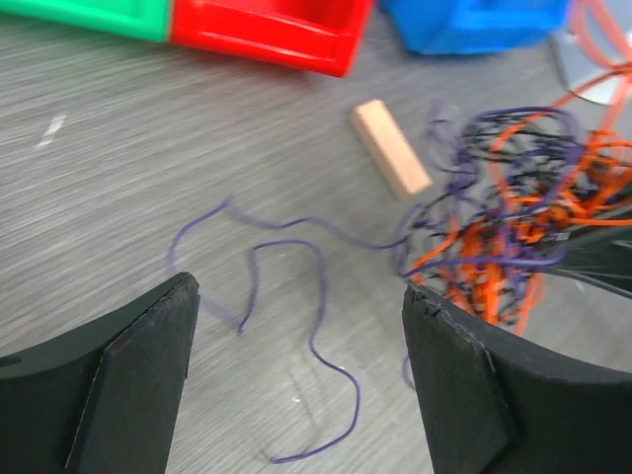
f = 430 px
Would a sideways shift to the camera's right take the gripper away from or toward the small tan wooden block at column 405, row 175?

toward

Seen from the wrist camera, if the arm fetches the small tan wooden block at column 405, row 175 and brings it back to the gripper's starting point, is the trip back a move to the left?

yes

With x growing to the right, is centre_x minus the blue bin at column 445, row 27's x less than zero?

yes

